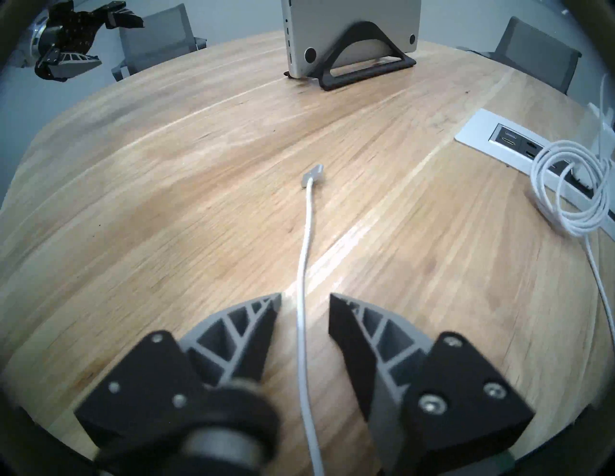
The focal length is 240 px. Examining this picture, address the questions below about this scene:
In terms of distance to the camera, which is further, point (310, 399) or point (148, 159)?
point (148, 159)

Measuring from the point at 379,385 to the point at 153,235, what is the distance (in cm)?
16.3

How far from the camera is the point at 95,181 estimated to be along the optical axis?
205mm

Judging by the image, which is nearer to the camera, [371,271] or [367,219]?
[371,271]

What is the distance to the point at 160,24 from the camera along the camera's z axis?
1143mm

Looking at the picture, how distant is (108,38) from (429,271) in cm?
204.5

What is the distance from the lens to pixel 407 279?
125mm

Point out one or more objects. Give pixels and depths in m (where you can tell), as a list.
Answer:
- charging cable [302,266]
- connector [313,173]: 0.174 m

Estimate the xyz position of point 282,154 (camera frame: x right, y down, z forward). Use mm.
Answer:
(-20, -70, 207)

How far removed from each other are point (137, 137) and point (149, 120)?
0.159 feet

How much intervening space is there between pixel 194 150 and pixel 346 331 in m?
0.219

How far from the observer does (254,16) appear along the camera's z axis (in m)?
1.541

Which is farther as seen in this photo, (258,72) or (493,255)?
(258,72)

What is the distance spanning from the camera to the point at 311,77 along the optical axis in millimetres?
339

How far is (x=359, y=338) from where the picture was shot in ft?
0.258

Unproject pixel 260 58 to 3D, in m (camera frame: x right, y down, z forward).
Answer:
(-0.091, -0.366, 0.452)

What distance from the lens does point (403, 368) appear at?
6.5cm

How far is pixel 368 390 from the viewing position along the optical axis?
0.068 m
